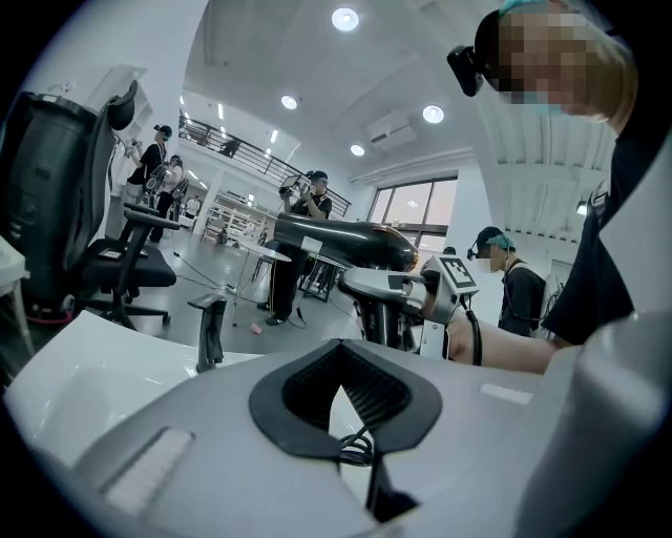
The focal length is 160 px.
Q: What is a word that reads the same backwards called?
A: It is called a palindrome.
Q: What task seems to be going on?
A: Handling a hair dryer
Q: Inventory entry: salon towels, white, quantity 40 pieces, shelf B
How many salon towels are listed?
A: The entry lists 40 pieces.
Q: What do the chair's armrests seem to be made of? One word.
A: Plastic
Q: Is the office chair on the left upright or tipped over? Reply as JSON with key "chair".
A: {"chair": "upright"}
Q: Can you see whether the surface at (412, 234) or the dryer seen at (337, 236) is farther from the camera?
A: the surface at (412, 234)
